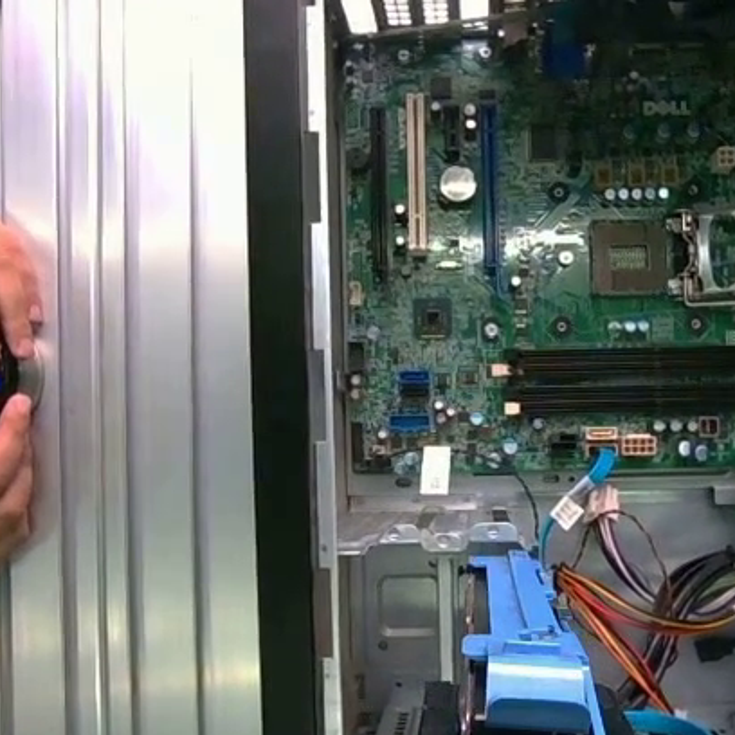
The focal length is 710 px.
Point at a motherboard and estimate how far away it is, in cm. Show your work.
Location: (523, 332)
Opposite edges: (561, 48), (565, 466)
Span in the image = √((565 - 561)² + (466 - 48)²) = 418 px
True span ≈ 22.9 cm
Depth = focal length · true span / span in the image = 710 · 22.9 / 418 = 38.9 cm
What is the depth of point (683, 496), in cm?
40.9
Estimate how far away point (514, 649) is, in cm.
13.7
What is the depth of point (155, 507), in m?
0.421
